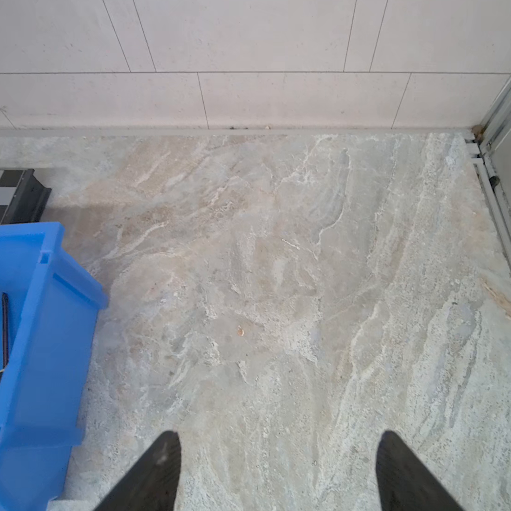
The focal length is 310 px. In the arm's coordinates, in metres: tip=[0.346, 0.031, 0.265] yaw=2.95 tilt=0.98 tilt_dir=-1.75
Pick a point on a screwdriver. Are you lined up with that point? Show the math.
Screwdriver: at (6, 329)
Where the gripper would land if it went straight down: (285, 445)
Gap right in the image ~ -0.320 m
Gap up in the image ~ 0.105 m
Image right, in the arm's axes = (cos(yaw), sin(yaw)) = (cos(2.95), sin(2.95)) = (-0.982, 0.190)
Image up, in the arm's axes = (-sin(yaw), cos(yaw)) = (-0.190, -0.982)
Move = gap right * image right + gap up * image up = -0.320 * (-0.982, 0.190) + 0.105 * (-0.190, -0.982) = (0.294, -0.164) m
Target = tip + move = (0.346, 0.031) + (0.294, -0.164) = (0.640, -0.133) m
Distance to move = sqrt(0.294**2 + (-0.164)**2) = 0.337 m
Lined up (within 0.02 m)? 0.337 >= 0.02, so no
